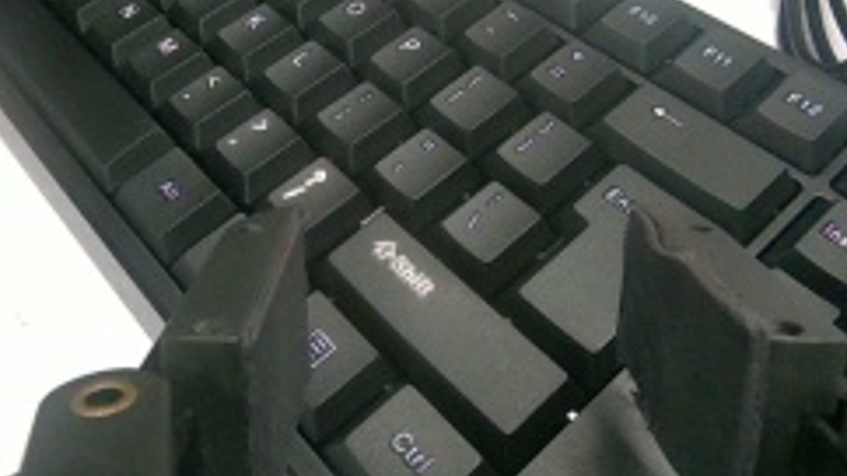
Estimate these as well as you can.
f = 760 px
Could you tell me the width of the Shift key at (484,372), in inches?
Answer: 0.7
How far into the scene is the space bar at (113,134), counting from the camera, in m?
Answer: 0.162
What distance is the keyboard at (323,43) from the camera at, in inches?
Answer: 6.9
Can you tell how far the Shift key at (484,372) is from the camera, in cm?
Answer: 12.1
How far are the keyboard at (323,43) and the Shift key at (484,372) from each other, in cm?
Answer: 8.9
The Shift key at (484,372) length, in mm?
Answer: 47
